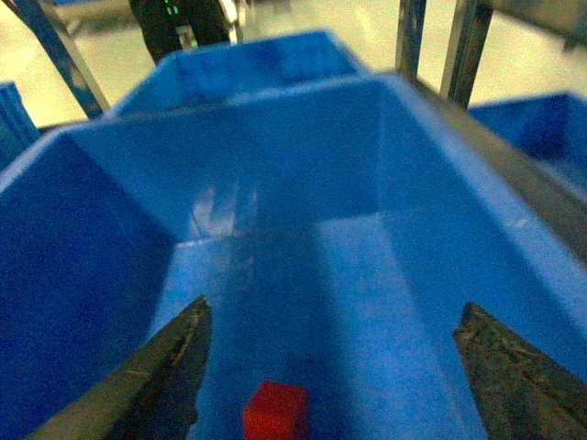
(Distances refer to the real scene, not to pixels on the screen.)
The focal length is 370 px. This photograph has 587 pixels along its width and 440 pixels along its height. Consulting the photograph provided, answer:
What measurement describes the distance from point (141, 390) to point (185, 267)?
384 mm

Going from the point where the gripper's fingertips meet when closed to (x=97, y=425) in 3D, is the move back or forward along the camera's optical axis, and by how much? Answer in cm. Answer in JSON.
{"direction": "back", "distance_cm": 4.2}

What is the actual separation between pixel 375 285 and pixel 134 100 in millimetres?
422

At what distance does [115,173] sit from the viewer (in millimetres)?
407

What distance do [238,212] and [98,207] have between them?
0.15m

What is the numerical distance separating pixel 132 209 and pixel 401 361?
0.34 metres

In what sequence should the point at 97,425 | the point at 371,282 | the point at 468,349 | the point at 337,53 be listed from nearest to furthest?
the point at 97,425 < the point at 468,349 < the point at 371,282 < the point at 337,53

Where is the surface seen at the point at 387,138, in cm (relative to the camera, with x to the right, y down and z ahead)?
(8.7, -9.0, 37.3)

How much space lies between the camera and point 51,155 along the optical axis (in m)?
0.35

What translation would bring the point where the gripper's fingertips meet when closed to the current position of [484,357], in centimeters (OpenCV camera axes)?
(3.4, 0.8, -1.4)

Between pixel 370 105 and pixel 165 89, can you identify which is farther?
pixel 165 89

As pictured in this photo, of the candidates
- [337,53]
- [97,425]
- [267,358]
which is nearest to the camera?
[97,425]

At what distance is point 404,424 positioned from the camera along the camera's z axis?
0.888ft

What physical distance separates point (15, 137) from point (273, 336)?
28.30 inches

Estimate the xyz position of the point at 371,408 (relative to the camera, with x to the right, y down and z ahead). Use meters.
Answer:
(0.054, 0.141, 0.283)

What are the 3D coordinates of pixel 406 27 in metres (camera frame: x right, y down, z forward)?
(0.207, -0.395, 0.721)

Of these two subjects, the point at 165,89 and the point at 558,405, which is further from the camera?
the point at 165,89

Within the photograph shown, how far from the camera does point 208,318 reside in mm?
99

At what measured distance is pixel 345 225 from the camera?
0.45 m

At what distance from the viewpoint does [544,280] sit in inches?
6.00

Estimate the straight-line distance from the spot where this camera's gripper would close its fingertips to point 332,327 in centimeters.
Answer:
25.4

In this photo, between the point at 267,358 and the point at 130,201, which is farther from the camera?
the point at 130,201

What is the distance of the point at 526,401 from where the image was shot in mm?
74

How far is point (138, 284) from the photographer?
0.42 m

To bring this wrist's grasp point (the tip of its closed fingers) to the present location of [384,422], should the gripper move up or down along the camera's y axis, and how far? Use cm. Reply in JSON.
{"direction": "down", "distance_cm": 12.4}

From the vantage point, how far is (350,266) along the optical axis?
1.318 ft

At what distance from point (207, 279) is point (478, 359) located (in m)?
0.36
